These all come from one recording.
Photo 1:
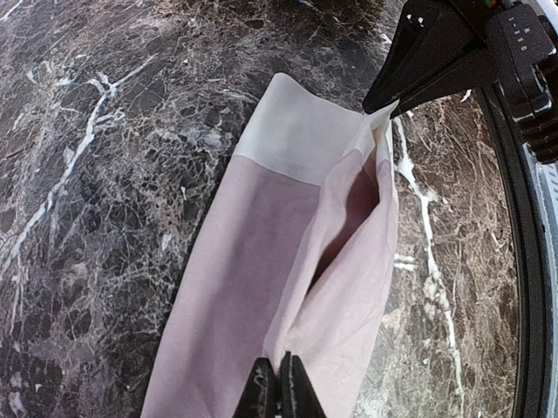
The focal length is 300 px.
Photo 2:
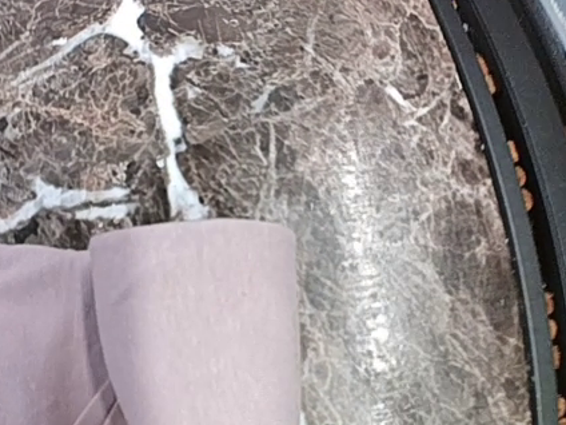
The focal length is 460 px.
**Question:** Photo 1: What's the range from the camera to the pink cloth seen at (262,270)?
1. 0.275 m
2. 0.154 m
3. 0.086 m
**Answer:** 2

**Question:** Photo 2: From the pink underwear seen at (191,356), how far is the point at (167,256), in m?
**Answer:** 0.019 m

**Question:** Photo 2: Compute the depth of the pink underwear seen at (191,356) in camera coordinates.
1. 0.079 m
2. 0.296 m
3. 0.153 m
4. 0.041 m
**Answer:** 1

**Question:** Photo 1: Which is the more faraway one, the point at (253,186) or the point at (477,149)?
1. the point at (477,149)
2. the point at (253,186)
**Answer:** 1

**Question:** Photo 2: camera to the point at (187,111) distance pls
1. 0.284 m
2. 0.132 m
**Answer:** 2

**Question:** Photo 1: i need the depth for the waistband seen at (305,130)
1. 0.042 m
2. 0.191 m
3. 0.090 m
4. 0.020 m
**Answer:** 2

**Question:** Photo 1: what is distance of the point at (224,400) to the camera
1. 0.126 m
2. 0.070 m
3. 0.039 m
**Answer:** 1

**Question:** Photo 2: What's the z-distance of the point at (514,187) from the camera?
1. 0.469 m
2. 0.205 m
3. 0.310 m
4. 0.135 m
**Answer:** 4

